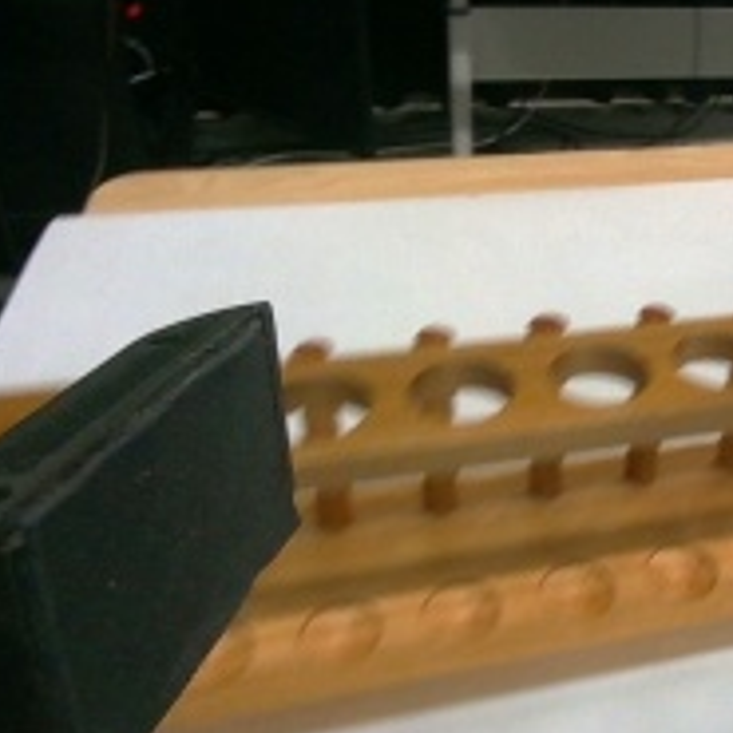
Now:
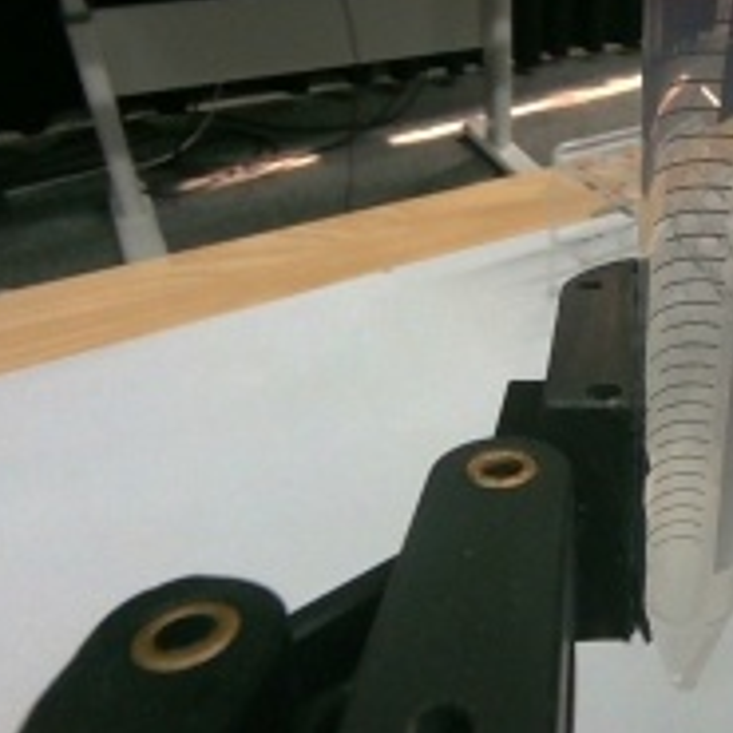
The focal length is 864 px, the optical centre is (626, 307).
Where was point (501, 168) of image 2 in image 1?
out of view
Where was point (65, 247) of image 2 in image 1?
hidden
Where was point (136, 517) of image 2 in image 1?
[665, 279]
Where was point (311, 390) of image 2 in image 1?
out of view
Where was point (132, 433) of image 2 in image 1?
[649, 235]
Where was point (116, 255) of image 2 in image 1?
hidden
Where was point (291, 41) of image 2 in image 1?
[617, 51]
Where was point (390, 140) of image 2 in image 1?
hidden
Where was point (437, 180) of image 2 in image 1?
hidden
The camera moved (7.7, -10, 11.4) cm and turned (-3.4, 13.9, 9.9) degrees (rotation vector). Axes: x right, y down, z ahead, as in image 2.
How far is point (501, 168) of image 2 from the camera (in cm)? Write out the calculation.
In image 1: out of view, so can't triangulate
Depth ~ 185.2 cm
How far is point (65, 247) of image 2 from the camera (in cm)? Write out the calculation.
In image 1: hidden, so can't triangulate
Depth ~ 153.6 cm
